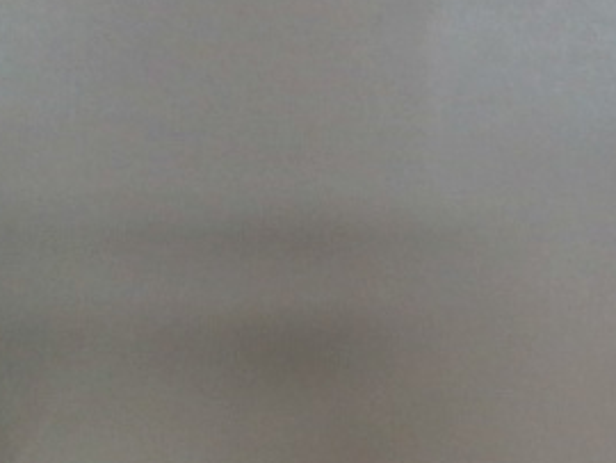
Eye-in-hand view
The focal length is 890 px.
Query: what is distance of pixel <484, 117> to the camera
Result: It's about 62.0cm away.
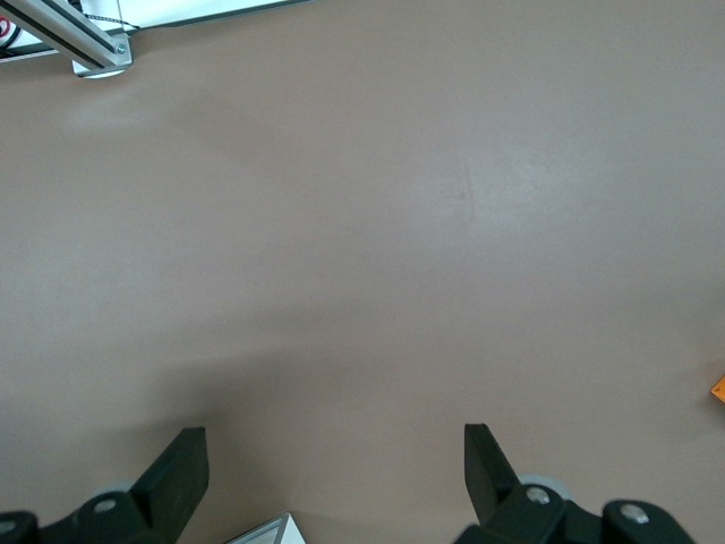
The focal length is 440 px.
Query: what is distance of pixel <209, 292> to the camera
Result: It's about 59.1cm away.
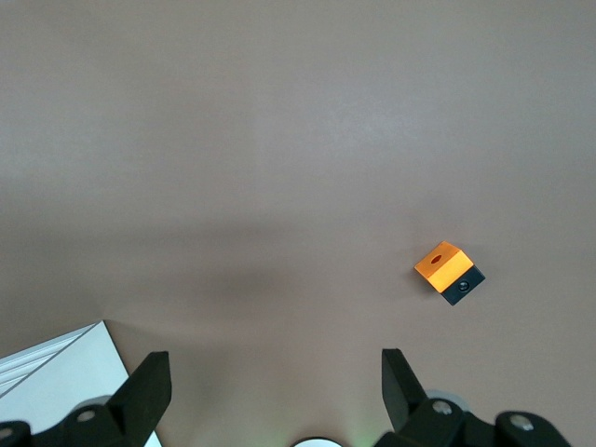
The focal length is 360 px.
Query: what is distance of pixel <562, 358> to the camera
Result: It's about 67.4cm away.
